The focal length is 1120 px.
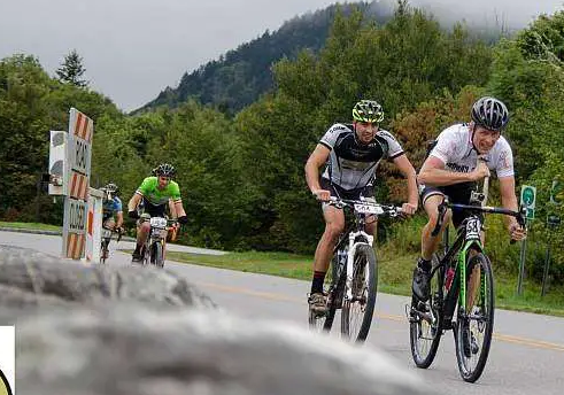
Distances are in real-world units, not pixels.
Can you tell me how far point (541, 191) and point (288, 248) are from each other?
33359mm

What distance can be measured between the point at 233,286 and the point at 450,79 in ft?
137

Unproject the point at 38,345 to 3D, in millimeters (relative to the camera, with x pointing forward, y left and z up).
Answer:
(1162, 255, -154)

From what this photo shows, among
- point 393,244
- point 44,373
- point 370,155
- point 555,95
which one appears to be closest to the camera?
point 44,373

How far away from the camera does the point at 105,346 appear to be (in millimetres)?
1134

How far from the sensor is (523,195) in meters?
25.0

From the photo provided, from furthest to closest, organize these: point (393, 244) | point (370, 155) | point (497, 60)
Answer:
point (497, 60), point (393, 244), point (370, 155)

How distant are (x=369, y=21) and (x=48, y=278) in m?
60.3

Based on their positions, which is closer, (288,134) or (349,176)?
(349,176)

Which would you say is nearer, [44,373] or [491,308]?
[44,373]

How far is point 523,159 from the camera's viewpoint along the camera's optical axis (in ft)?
135

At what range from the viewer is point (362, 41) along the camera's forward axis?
57640 millimetres

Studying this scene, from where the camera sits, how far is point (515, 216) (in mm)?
7342

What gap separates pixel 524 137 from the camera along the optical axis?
42216 mm

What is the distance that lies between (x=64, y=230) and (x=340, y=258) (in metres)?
3.38

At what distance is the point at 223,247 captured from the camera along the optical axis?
74.7 meters

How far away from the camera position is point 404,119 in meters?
48.4

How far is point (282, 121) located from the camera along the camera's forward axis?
58.3 metres

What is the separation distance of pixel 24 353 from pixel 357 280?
707 cm

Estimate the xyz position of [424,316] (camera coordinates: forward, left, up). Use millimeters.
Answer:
(8054, -1030, -860)

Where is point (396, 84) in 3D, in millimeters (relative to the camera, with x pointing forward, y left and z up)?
(56144, -5759, 5670)

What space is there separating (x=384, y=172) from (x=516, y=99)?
7.29 meters

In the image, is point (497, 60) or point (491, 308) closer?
point (491, 308)
